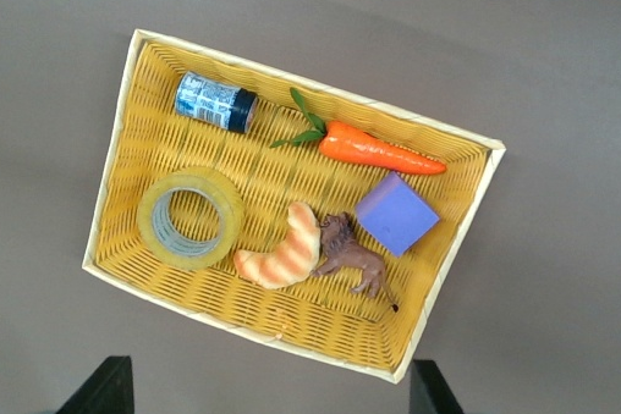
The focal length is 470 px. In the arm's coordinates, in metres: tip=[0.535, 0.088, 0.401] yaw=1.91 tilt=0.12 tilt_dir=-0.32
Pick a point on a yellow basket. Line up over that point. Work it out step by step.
Yellow basket: pixel (313, 319)
Going straight down, the gripper lands at: (320, 176)
Offset right in the image ≈ -0.009 m
Offset up in the image ≈ -0.172 m
Image right, in the arm's axes = (cos(yaw), sin(yaw)) = (cos(1.91), sin(1.91)) = (-0.333, 0.943)
Image up, in the arm's axes = (-sin(yaw), cos(yaw)) = (-0.943, -0.333)
Move = offset right × image right + offset up × image up = -0.009 × (-0.333, 0.943) + (-0.172) × (-0.943, -0.333) = (0.165, 0.049) m
Target = tip + move = (0.535, 0.088) + (0.165, 0.049) = (0.700, 0.137) m
Length of the move = √(0.165² + 0.049²) = 0.172 m
Lined up before moving (within 0.02 m)? 0.172 ≥ 0.02, so no
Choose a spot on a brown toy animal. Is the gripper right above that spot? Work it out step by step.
Brown toy animal: pixel (341, 246)
Going straight down, the gripper lands at: (320, 176)
Offset right in the image ≈ 0.024 m
Offset up in the image ≈ -0.076 m
Image right, in the arm's axes = (cos(yaw), sin(yaw)) = (cos(1.91), sin(1.91)) = (-0.333, 0.943)
Image up, in the arm's axes = (-sin(yaw), cos(yaw)) = (-0.943, -0.333)
Move = offset right × image right + offset up × image up = 0.024 × (-0.333, 0.943) + (-0.076) × (-0.943, -0.333) = (0.064, 0.048) m
Target = tip + move = (0.535, 0.088) + (0.064, 0.048) = (0.599, 0.136) m
Length of the move = √(0.064² + 0.048²) = 0.080 m
Lined up (within 0.02 m)? 0.080 ≥ 0.02, so no
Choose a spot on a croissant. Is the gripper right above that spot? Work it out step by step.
Croissant: pixel (278, 269)
Going straight down, the gripper lands at: (320, 176)
Offset right in the image ≈ -0.050 m
Offset up in the image ≈ -0.104 m
Image right, in the arm's axes = (cos(yaw), sin(yaw)) = (cos(1.91), sin(1.91)) = (-0.333, 0.943)
Image up, in the arm's axes = (-sin(yaw), cos(yaw)) = (-0.943, -0.333)
Move = offset right × image right + offset up × image up = -0.050 × (-0.333, 0.943) + (-0.104) × (-0.943, -0.333) = (0.115, -0.013) m
Target = tip + move = (0.535, 0.088) + (0.115, -0.013) = (0.650, 0.075) m
Length of the move = √(0.115² + (-0.013)²) = 0.116 m
Lined up (within 0.02 m)? 0.116 ≥ 0.02, so no
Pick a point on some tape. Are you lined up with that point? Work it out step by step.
Tape: pixel (183, 252)
Going straight down, the gripper lands at: (320, 176)
Offset right in the image ≈ -0.157 m
Offset up in the image ≈ -0.082 m
Image right, in the arm's axes = (cos(yaw), sin(yaw)) = (cos(1.91), sin(1.91)) = (-0.333, 0.943)
Image up, in the arm's axes = (-sin(yaw), cos(yaw)) = (-0.943, -0.333)
Move = offset right × image right + offset up × image up = -0.157 × (-0.333, 0.943) + (-0.082) × (-0.943, -0.333) = (0.130, -0.121) m
Target = tip + move = (0.535, 0.088) + (0.130, -0.121) = (0.665, -0.033) m
Length of the move = √(0.130² + (-0.121)²) = 0.178 m
Lined up (within 0.02 m)? 0.178 ≥ 0.02, so no
